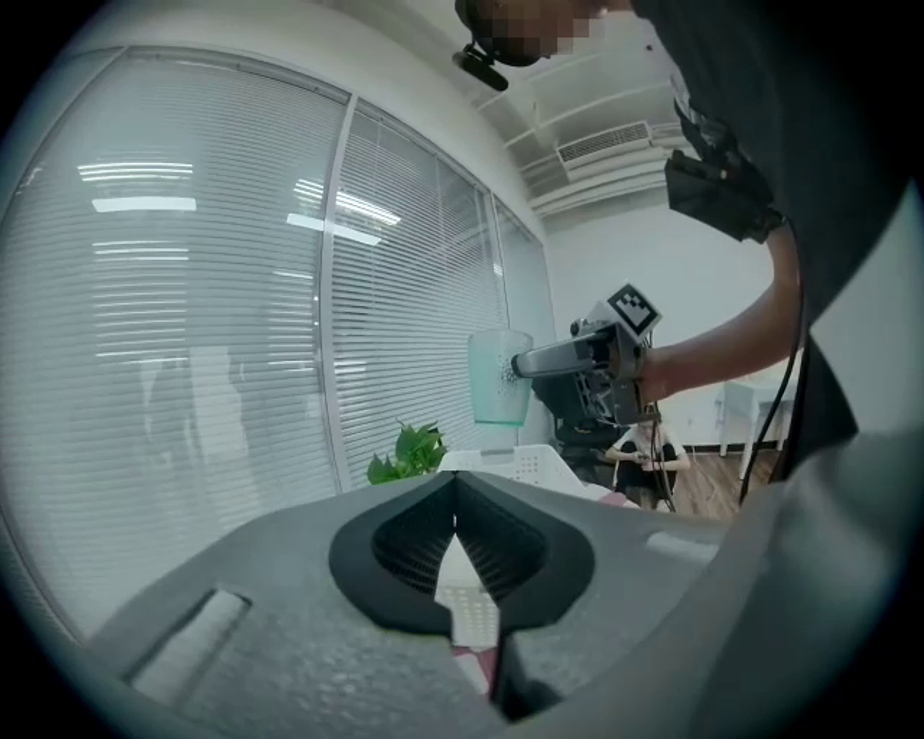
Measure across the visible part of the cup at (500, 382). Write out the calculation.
True size ≈ 9.7 cm
Endpoints: (500, 329), (500, 425)
Apparent size = 425 - 329 = 96 px
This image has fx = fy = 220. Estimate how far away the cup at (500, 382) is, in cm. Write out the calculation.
Depth = focal length × true size / apparent size = 220 × 9.7 / 96 = 22.2 cm
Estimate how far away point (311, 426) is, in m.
0.525
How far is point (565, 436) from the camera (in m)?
1.754
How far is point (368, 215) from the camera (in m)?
0.673
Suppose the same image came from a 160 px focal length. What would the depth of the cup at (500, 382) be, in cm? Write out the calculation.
Depth = focal length × true size / apparent size = 160 × 9.7 / 96 = 16.2 cm
